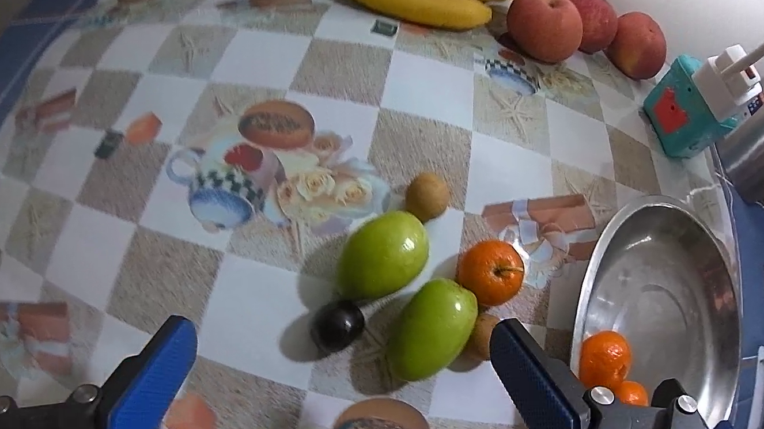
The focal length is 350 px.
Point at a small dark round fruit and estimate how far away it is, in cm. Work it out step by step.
Pixel: (339, 322)
Edge pixels: (315, 343), (357, 306)
Apparent size = sqrt((357 - 315)**2 + (343 - 306)**2) = 56 px
True size ~ 2.8 cm
Distance = focal length * true size / apparent size = 350 * 2.8 / 56 = 17.5 cm
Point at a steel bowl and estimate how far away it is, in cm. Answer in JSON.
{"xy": [643, 255], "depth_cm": 19.8}
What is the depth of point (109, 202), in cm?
21.0
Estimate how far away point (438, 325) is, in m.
0.154
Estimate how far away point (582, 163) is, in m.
0.228
